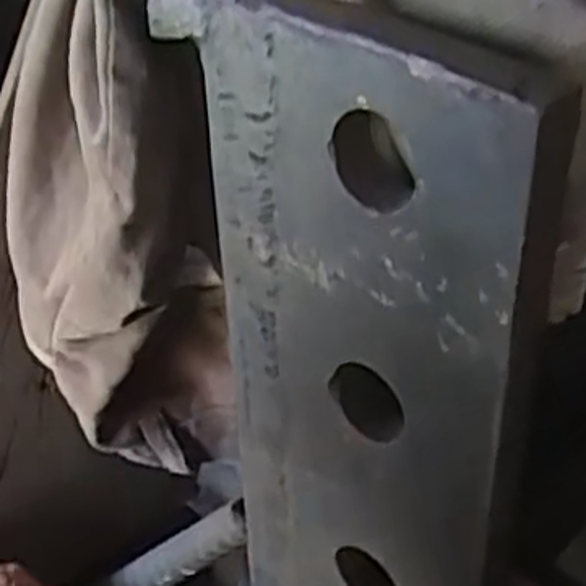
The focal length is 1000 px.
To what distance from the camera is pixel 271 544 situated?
44.2 cm

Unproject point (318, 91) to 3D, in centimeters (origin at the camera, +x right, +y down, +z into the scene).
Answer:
(0.8, -5.9, 29.3)

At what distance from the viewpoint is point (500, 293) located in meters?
0.278

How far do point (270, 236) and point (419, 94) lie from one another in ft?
0.306

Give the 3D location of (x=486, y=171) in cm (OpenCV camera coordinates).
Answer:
(5.1, -3.2, 26.2)

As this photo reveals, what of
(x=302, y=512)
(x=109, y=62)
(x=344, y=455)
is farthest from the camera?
(x=302, y=512)

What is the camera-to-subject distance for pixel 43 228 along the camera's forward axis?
1.333 feet

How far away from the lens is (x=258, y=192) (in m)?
0.336

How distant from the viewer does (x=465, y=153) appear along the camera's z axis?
10.47 inches

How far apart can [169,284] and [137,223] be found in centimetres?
9.7

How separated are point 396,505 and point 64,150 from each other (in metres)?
0.185

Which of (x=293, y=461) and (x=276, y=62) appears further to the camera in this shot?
(x=293, y=461)

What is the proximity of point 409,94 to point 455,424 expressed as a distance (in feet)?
0.354

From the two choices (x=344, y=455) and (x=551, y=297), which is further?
(x=344, y=455)

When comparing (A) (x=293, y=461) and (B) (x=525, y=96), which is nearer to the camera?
(B) (x=525, y=96)

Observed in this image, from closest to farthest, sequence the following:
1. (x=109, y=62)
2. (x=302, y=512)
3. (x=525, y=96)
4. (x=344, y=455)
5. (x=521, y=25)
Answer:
1. (x=525, y=96)
2. (x=521, y=25)
3. (x=109, y=62)
4. (x=344, y=455)
5. (x=302, y=512)

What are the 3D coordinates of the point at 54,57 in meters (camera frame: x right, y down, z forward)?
(-0.085, -0.084, 0.362)

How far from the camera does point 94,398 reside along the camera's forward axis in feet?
1.530

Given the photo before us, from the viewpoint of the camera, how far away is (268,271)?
13.93 inches

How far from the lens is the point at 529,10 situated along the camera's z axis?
0.288 meters

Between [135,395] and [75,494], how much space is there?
0.143m

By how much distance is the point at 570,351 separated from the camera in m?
0.607

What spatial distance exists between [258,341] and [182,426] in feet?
0.481
